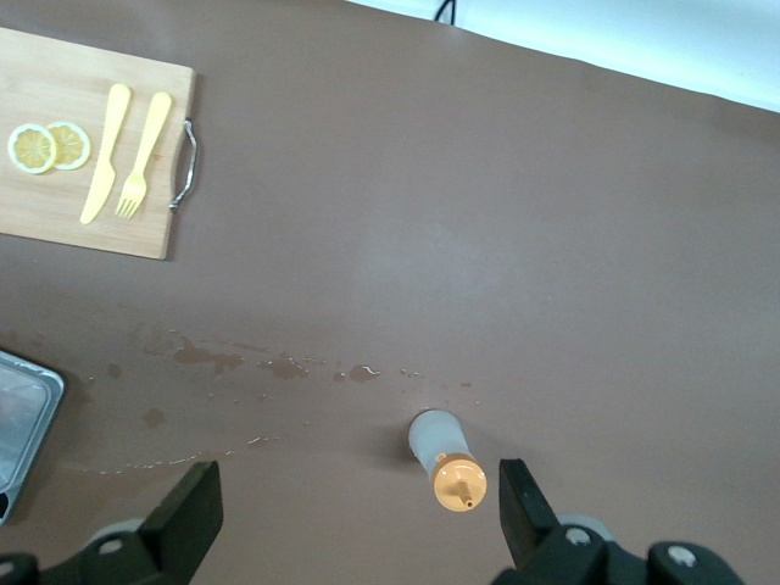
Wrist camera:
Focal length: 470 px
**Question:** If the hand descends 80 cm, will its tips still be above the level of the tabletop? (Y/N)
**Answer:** N.

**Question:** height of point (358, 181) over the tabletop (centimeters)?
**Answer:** Approximately 0.0 cm.

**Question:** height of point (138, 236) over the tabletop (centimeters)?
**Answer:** Approximately 1.8 cm.

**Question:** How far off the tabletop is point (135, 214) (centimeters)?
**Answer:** Approximately 1.9 cm.

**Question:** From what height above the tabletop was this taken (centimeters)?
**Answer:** Approximately 61.4 cm.

